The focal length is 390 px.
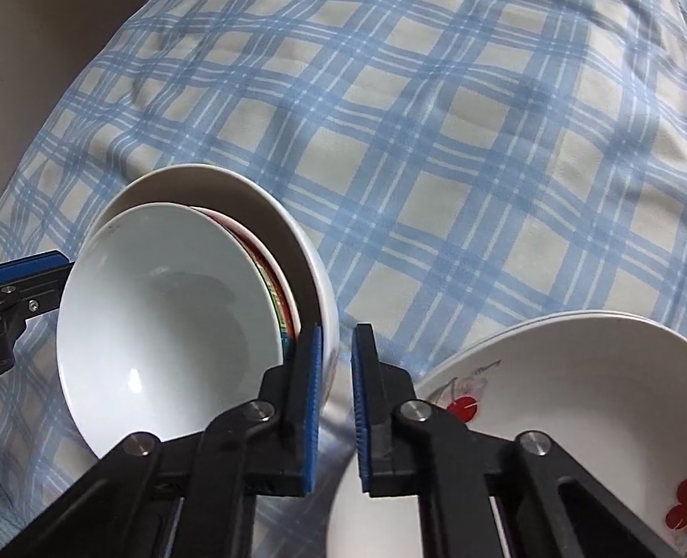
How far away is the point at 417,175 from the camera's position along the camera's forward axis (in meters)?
0.18

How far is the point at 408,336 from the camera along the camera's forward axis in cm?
16.8

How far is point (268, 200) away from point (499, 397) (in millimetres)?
119

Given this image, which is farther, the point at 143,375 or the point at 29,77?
the point at 29,77

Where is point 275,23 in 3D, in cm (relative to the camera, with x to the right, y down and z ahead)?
(-4.6, -17.1, 21.9)

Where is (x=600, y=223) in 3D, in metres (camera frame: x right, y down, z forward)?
(0.127, -0.024, 0.161)

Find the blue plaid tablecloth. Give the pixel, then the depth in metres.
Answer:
(462, 101), 0.177 metres

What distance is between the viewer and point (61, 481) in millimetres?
189

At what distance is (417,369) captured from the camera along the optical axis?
0.542 ft

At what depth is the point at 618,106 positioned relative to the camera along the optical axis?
0.520 ft

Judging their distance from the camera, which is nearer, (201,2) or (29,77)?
(201,2)

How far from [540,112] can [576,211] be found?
0.05m

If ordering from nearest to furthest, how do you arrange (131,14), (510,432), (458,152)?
(510,432) → (458,152) → (131,14)

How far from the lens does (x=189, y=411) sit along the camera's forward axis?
5.26 inches

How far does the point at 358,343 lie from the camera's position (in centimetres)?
11.1

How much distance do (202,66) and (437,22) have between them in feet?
0.53

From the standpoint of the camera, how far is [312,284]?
0.12 m

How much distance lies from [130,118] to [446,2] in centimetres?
23.9
